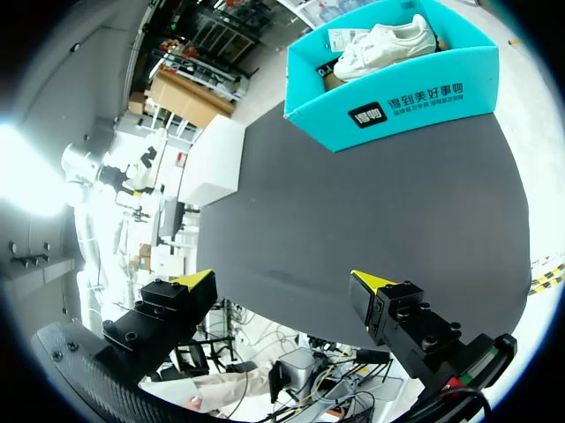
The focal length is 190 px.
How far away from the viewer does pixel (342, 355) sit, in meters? Maybe 0.802 m.
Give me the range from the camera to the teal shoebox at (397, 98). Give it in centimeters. Maybe 20.9 cm.
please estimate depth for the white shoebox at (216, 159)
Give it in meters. That's 0.633 m.
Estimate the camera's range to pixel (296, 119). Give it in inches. 11.8 in, roughly.
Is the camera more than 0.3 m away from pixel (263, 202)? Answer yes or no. yes
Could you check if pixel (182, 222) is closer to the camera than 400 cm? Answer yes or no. yes
